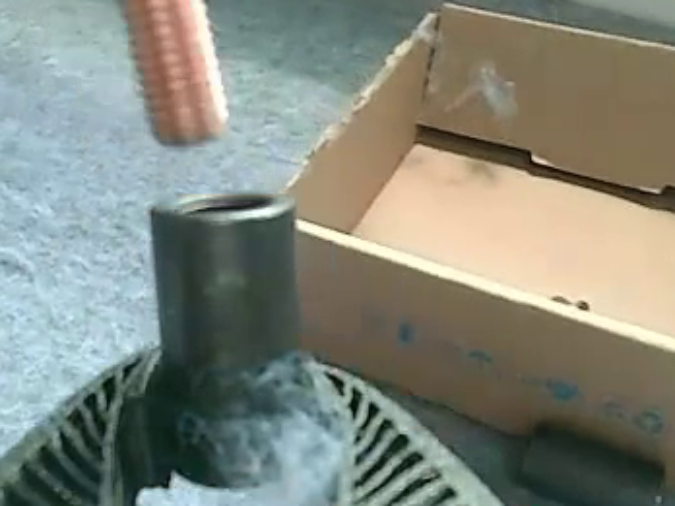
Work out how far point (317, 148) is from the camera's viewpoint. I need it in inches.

10.9 in

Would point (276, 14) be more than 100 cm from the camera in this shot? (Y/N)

N

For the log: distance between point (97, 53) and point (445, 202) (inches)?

8.1 in

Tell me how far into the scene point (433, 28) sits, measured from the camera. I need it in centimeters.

34.8 cm

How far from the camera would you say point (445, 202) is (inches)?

13.3 in

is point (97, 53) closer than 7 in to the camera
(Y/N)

N

